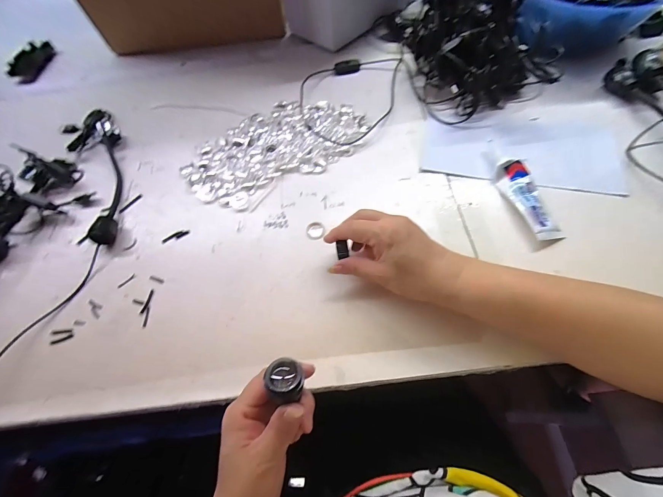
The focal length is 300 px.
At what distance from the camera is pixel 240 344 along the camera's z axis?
0.31m

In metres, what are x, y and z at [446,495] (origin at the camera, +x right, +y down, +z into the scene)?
(0.105, 0.227, 0.280)

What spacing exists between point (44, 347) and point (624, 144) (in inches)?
28.73

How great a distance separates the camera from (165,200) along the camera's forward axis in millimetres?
413

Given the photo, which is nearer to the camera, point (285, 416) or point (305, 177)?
point (285, 416)

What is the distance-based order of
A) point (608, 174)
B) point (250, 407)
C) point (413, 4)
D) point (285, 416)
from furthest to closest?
1. point (413, 4)
2. point (608, 174)
3. point (250, 407)
4. point (285, 416)

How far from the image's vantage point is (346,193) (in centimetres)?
39.6

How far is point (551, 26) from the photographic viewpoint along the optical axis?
0.44 meters

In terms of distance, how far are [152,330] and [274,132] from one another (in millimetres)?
297

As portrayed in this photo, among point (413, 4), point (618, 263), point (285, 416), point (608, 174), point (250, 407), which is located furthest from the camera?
point (413, 4)

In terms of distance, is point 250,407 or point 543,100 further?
point 543,100

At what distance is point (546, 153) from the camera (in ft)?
1.30

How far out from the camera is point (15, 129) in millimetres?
486

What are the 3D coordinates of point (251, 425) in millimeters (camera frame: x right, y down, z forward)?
(-61, 134, 230)

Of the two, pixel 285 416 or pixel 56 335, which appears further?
pixel 56 335

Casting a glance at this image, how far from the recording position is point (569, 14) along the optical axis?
1.400ft

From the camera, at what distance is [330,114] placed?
44.2cm

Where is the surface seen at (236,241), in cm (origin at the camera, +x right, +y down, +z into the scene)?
(-11.7, -0.9, 37.4)

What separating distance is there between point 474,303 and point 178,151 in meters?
0.45

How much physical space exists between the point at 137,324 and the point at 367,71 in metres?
0.50

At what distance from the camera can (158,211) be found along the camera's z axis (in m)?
0.40

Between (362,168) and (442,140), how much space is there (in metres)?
0.12

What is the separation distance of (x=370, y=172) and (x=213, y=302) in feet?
0.83
